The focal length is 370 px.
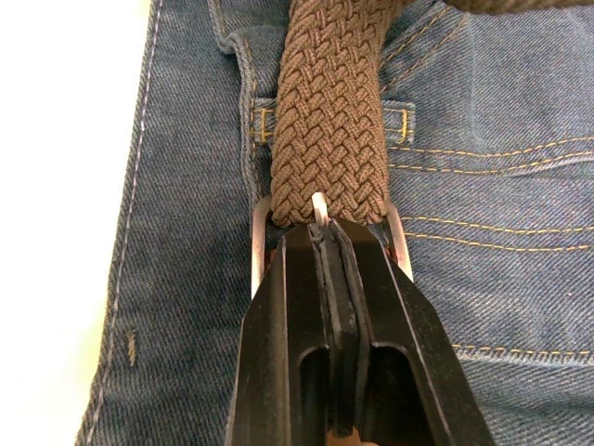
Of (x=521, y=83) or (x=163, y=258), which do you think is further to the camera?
(x=521, y=83)

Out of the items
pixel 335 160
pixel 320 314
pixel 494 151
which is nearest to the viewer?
pixel 320 314

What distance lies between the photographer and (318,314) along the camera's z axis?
60 mm

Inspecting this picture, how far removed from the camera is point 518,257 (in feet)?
0.37

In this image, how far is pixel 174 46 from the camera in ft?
0.43

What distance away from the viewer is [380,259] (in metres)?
0.07

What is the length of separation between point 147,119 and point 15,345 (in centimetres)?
7.5

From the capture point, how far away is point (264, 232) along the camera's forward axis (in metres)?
0.10

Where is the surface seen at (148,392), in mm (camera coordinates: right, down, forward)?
(-38, 43, 91)

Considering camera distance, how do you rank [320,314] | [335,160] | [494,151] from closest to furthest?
[320,314] → [335,160] → [494,151]

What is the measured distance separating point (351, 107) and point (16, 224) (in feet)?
0.34

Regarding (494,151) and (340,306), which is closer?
(340,306)

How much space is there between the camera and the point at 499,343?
9.9 centimetres

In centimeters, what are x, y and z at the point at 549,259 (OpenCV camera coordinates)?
(8.0, 1.2, 11.4)

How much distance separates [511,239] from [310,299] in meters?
0.08

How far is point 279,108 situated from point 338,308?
0.06 meters

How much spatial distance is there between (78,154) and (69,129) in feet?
0.03

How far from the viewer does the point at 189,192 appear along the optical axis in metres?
0.11

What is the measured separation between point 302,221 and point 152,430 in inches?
2.50

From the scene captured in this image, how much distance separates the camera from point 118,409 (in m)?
0.09

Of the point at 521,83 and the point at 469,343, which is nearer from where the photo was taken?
the point at 469,343

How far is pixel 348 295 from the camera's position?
0.216 feet

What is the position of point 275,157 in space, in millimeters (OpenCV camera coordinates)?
(-6, -17, 101)
